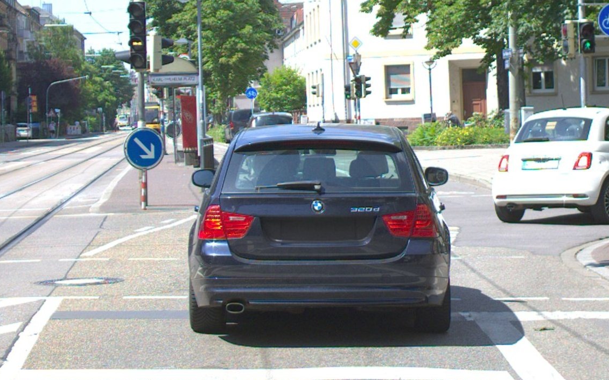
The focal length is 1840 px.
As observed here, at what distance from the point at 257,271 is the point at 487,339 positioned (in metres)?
1.78

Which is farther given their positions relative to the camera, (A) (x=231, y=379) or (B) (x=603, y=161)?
(B) (x=603, y=161)

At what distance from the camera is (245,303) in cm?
1141

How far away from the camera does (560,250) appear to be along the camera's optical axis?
1950 cm

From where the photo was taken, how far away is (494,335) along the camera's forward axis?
12598 millimetres

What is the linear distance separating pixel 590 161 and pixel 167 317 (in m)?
11.0

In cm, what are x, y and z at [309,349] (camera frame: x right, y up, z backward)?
(3, -101, -1177)

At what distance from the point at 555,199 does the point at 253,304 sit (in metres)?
12.5

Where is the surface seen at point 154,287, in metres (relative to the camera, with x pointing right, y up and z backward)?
(-1.27, -0.82, -15.71)

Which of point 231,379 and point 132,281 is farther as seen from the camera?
point 132,281

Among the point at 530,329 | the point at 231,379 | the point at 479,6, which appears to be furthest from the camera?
the point at 479,6

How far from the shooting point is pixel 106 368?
10944 mm

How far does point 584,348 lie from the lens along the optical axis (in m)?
11.9

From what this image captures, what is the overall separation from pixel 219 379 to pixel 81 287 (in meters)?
5.50

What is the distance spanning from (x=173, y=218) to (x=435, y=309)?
15.3 m

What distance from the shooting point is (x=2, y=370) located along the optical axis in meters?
10.8

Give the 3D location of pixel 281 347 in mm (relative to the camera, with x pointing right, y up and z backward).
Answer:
(-149, -1009, -11922)

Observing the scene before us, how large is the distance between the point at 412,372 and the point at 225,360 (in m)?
1.18

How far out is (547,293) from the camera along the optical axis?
50.2 ft

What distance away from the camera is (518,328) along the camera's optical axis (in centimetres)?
1300

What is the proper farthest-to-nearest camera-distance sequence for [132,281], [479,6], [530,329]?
[479,6]
[132,281]
[530,329]

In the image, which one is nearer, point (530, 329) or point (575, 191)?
point (530, 329)

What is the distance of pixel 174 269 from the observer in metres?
17.6
